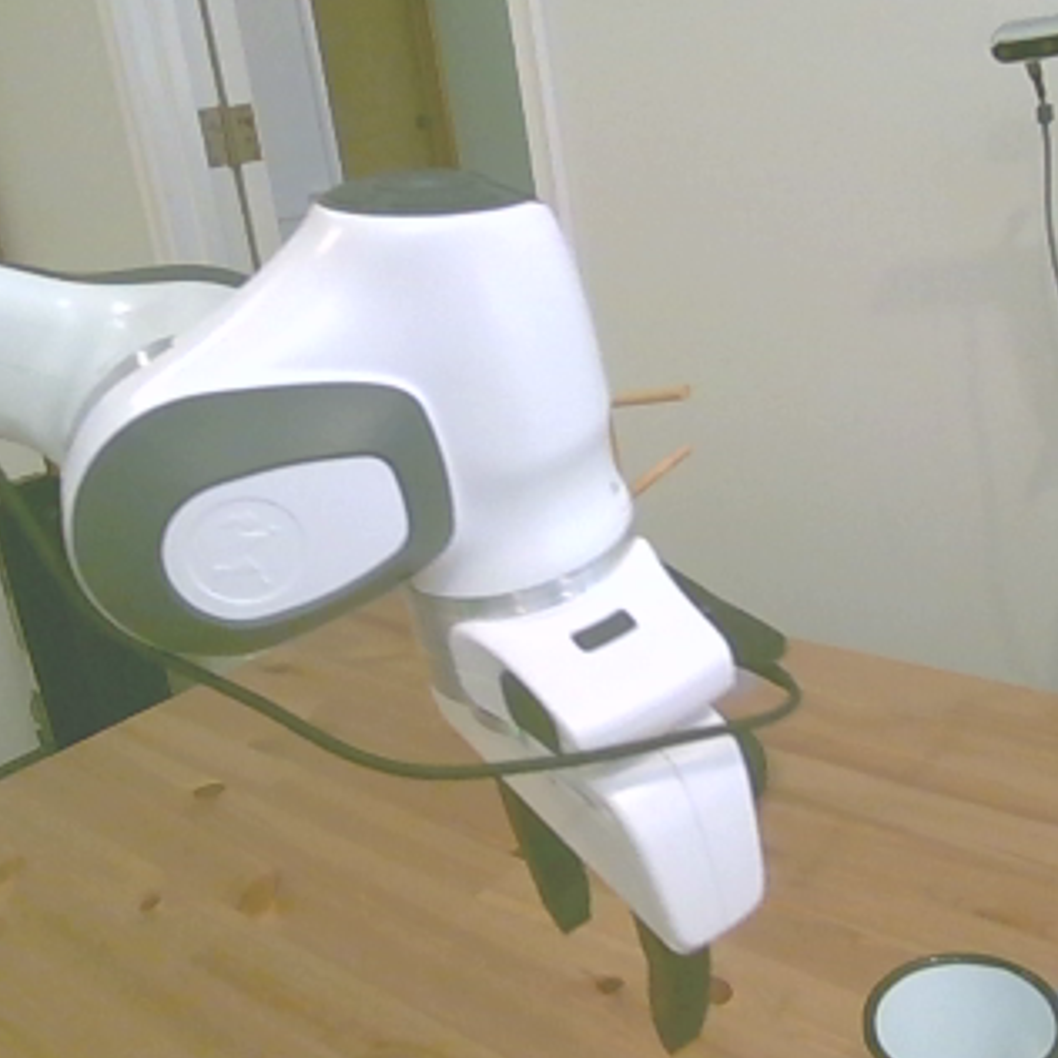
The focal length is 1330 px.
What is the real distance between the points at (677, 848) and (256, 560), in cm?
16.3
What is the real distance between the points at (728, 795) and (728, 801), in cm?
0.2
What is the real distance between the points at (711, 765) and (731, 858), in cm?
3.5
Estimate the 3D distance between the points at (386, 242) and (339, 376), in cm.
4.3
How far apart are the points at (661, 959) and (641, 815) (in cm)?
10.6
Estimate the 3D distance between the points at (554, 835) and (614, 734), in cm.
18.5
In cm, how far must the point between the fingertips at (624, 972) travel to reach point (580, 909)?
4.0
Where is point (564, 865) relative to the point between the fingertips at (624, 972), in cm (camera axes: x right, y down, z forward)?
-2.7, -3.9, 1.9
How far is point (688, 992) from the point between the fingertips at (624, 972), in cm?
6.0
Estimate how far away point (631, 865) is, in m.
0.455
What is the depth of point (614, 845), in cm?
46.2
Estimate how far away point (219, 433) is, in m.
0.378
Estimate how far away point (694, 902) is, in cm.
43.7
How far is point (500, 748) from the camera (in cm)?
53.6
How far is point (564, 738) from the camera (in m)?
0.421
